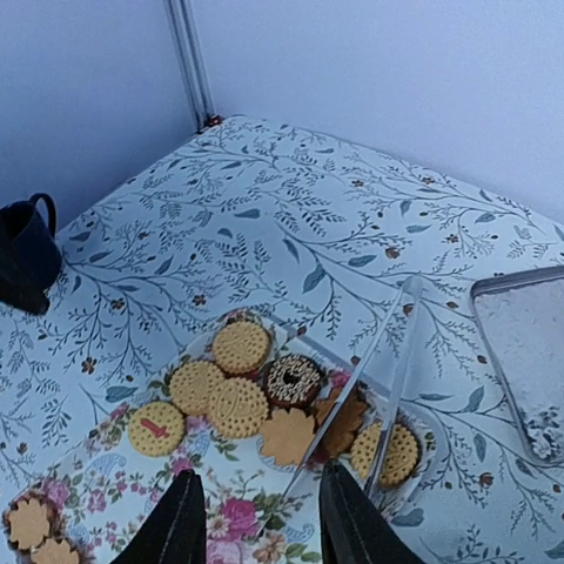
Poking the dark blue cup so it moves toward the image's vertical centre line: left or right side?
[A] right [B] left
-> B
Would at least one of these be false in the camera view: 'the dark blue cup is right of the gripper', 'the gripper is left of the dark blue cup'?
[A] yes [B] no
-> A
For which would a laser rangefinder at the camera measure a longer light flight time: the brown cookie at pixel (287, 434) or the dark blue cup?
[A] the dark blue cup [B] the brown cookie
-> A
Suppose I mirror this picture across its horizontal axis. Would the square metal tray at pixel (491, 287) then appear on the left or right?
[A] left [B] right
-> B
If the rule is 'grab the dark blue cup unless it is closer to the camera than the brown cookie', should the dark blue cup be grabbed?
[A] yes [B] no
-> A
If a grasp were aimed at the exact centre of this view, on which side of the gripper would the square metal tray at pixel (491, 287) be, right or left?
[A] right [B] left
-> A
